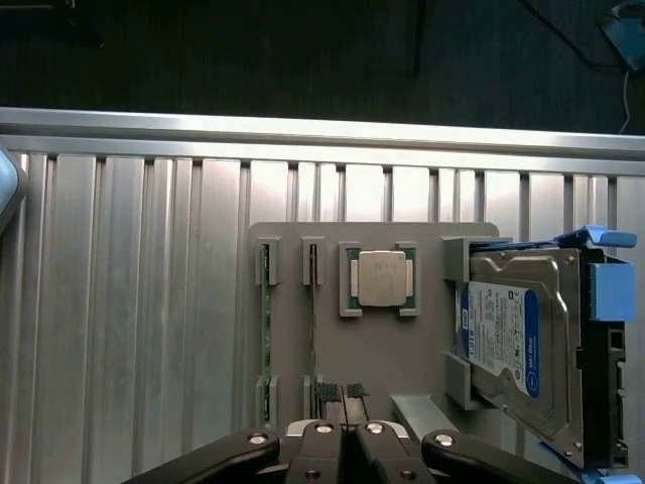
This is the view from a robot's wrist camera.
The depth of the spot at pixel (x=510, y=300) is 24 cm.
distance from the spot at pixel (x=485, y=344) to the spot at pixel (x=593, y=85) is roughly 137 cm
The spot at pixel (x=593, y=85) appears at a camera distance of 125 cm.
Relative to the camera, the spot at pixel (x=129, y=317) sits at a depth of 32 cm.
The direct distance between the spot at pixel (x=129, y=317) and the spot at pixel (x=140, y=80) works out to 107 cm.
Measured in 3D, the distance from the spot at pixel (x=277, y=43) to the spot at pixel (x=510, y=300) is 118 cm.
The spot at pixel (x=226, y=316) has a depth from the camera of 33 cm.
